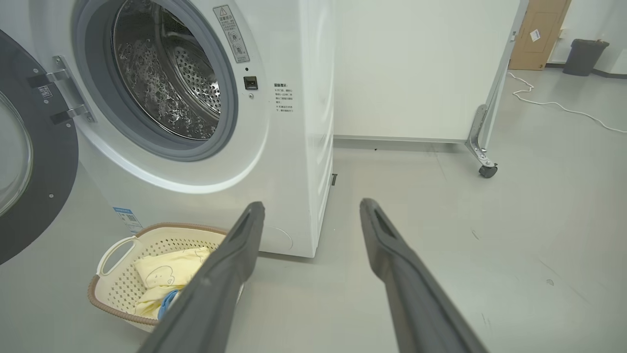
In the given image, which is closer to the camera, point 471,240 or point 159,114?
point 159,114

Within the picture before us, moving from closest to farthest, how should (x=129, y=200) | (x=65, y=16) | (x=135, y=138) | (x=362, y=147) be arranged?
(x=65, y=16) → (x=135, y=138) → (x=129, y=200) → (x=362, y=147)

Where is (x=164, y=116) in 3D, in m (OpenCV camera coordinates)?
(-0.343, -0.138, 0.565)

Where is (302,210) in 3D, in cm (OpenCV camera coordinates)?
(-1.9, 7.6, 53.2)

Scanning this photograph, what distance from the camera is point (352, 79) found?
96.8cm

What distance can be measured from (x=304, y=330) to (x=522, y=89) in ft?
7.34

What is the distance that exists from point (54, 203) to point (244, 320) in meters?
0.46

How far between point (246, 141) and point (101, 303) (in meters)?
0.41

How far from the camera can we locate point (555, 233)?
27.24 inches

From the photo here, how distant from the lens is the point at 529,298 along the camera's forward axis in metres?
0.55

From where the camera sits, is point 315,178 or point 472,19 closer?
point 315,178

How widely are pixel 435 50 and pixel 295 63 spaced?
75.1 centimetres

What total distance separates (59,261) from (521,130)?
6.527 feet

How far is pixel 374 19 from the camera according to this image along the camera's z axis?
840 mm

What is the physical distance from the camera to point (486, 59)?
2.829ft

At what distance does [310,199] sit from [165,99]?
0.42 m

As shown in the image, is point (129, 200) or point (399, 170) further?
point (399, 170)

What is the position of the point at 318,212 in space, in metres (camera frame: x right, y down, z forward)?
(0.018, 0.095, 0.635)

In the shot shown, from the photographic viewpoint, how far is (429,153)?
3.608 feet

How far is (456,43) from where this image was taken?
2.778ft

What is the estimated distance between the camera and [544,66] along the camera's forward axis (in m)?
1.98

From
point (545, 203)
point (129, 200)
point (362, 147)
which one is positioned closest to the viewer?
point (129, 200)

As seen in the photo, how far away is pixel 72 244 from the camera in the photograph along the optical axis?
75.4cm
